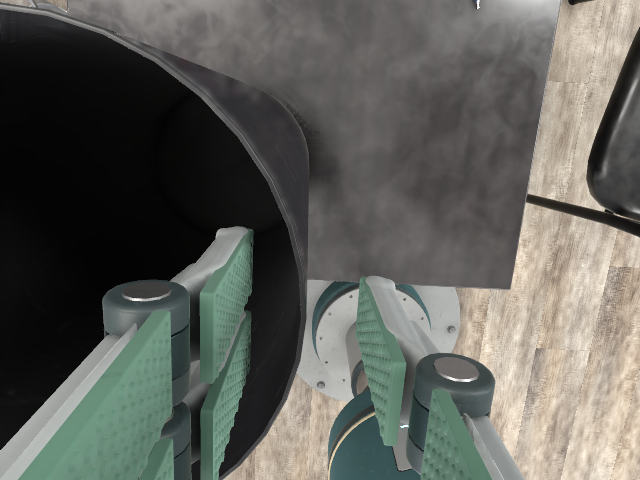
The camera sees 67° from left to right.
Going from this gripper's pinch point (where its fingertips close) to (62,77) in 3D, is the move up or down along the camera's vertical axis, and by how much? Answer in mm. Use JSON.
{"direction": "up", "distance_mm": 129}

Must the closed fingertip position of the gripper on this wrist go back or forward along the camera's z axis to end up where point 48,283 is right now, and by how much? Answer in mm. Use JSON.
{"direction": "forward", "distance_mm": 168}

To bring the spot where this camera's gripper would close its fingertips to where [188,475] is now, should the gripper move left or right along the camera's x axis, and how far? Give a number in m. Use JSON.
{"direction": "left", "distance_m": 0.029}

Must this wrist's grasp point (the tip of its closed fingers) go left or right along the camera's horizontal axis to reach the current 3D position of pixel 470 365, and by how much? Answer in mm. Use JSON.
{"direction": "right", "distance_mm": 45}

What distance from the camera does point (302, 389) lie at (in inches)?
62.36

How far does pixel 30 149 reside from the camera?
0.329 meters

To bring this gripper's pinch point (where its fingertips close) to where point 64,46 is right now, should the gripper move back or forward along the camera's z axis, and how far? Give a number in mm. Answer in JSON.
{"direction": "forward", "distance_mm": 57}

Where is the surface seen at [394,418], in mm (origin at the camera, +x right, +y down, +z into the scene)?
(20, 49, 132)

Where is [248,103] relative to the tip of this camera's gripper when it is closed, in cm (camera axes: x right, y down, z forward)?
(-3.1, -10.1, 7.3)

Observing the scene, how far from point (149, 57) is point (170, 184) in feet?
1.636

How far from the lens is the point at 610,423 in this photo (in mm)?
1641

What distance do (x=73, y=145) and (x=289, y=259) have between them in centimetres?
19.7

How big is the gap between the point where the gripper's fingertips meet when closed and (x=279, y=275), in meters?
0.218

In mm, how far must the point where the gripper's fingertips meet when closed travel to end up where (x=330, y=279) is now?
508

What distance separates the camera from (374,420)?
0.814 m

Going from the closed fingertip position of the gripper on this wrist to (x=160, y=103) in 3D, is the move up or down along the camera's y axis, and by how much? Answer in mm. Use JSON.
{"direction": "up", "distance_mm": 183}

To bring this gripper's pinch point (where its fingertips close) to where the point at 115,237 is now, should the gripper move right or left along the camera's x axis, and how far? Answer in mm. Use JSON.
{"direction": "left", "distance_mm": 188}

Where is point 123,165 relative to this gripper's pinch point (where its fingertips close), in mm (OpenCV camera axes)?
(-203, -111, 342)

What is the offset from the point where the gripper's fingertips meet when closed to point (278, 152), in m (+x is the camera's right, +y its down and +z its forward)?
(-0.013, -0.072, 0.049)

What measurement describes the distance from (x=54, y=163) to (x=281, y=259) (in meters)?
0.196
